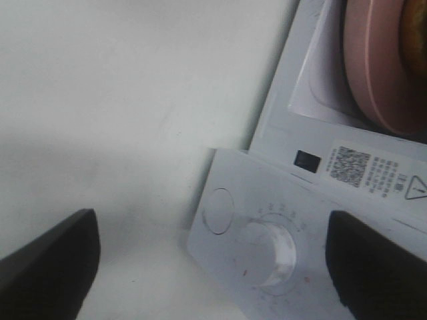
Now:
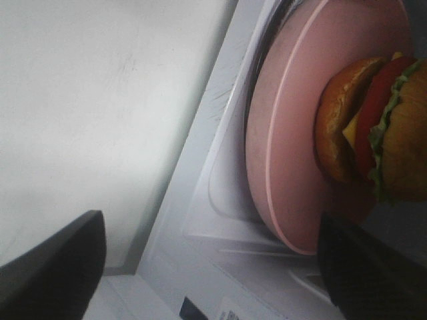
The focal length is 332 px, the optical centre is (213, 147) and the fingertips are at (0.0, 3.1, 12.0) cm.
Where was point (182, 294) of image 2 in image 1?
[295, 149]
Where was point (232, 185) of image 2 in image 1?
[328, 83]
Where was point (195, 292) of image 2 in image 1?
[307, 144]
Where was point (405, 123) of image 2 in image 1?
out of view
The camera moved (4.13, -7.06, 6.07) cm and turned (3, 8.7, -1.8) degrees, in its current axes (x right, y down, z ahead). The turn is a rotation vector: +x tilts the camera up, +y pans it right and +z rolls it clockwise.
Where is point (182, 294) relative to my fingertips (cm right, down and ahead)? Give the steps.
Same point in image 1: (295, 149)
Lens distortion: small
Without the rotation = (295, 149) rotated by (-3, -8.7, 1.8) degrees = (243, 168)
Shift in y = 168 - 294 = -126 px
Pixels from centre = 168 - 147 = 21 px
Depth = (focal length × move down - pixels from centre × move ahead) / shift = (332 × (-7.06) - 21 × 6.07) / (-126) = (-2343.92 - 127.47) / (-126) = -2471.39 / (-126) = 19.6 cm
Right of the camera = (x - centre x) × depth / focal length = (182 - 213) × 19.6 / 332 = -1.8 cm
Down from the camera = (y - centre y) × depth / focal length = (294 - 147) × 19.6 / 332 = 8.7 cm
Offset = (right, down, depth) - fingertips = (-1.8, 8.7, 19.6) - (0.0, 3.1, 12.0) = (-1.8, 5.6, 7.6) cm
Between the fingers? no
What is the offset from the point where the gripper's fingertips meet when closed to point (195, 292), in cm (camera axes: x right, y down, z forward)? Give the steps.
Same point in image 1: (307, 144)
Lens distortion: small
Without the rotation = (307, 144) rotated by (-3, -8.7, 1.8) degrees = (254, 163)
Shift in y = 163 - 292 = -129 px
Pixels from centre = 163 - 147 = 16 px
Depth = (focal length × move down - pixels from centre × move ahead) / shift = (332 × (-7.06) - 16 × 6.07) / (-129) = (-2343.92 - 97.12) / (-129) = -2441.04 / (-129) = 18.9 cm
Right of the camera = (x - centre x) × depth / focal length = (195 - 213) × 18.9 / 332 = -1.0 cm
Down from the camera = (y - centre y) × depth / focal length = (292 - 147) × 18.9 / 332 = 8.3 cm
Offset = (right, down, depth) - fingertips = (-1.0, 8.3, 18.9) - (0.0, 3.1, 12.0) = (-1.0, 5.2, 6.9) cm
Between the fingers? no
